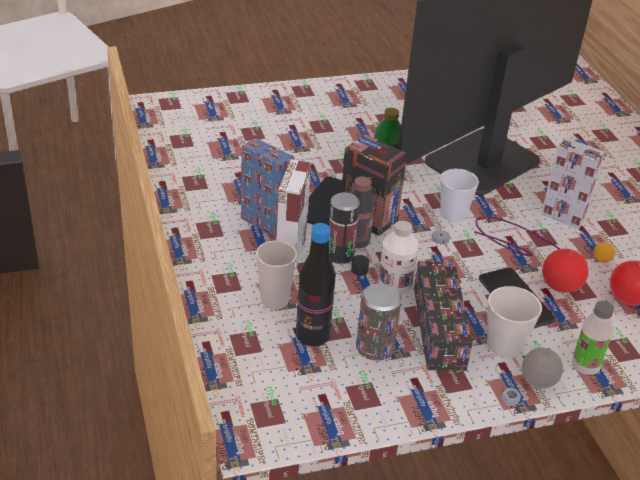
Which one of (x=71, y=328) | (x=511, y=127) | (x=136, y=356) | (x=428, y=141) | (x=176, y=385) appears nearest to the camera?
(x=176, y=385)

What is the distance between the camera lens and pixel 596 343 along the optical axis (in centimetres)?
159.7

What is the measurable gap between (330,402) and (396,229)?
1.106 ft

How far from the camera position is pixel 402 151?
72.56 inches

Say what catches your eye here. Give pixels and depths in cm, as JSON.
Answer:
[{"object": "box", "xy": [294, 205], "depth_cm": 171.6}, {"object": "cup", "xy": [456, 193], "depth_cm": 189.6}]

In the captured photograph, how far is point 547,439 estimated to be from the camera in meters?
2.72

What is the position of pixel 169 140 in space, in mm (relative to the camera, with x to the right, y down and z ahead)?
(-327, -217, 2120)

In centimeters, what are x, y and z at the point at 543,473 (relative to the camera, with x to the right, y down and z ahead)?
(60.3, 63.0, 262.9)

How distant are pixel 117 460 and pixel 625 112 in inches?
61.70

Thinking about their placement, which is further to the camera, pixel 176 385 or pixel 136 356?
pixel 136 356

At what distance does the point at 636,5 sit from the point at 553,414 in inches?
45.26

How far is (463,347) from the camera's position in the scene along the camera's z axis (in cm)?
159.6

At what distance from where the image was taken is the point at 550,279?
1.77 m

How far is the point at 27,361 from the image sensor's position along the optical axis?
9.305ft

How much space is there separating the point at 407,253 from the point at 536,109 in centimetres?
77.5

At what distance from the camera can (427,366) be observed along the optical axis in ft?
5.33

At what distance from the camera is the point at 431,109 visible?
1877 mm

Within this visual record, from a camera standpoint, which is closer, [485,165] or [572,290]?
[572,290]
